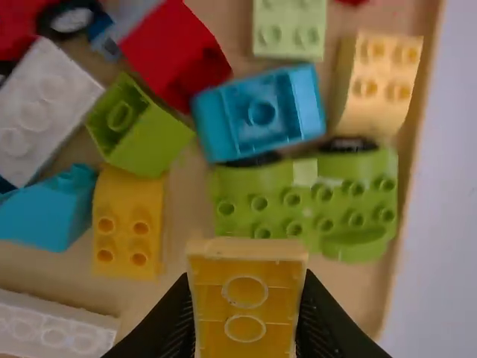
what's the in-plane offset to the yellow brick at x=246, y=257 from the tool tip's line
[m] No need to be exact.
Left: 0.00 m, up: 0.02 m
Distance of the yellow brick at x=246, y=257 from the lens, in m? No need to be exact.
0.07 m
